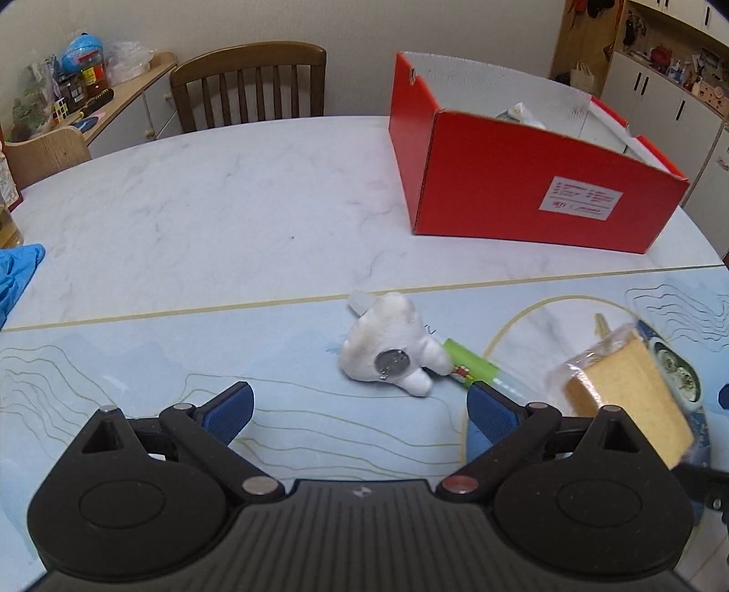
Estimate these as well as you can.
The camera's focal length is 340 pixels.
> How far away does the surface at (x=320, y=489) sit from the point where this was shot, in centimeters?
5.9 cm
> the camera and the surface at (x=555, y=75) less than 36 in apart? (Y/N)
N
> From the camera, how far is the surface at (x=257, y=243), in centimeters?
26.5 cm
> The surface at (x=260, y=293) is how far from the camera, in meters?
0.234 m
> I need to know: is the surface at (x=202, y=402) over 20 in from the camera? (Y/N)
N
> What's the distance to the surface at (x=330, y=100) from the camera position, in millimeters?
982 mm
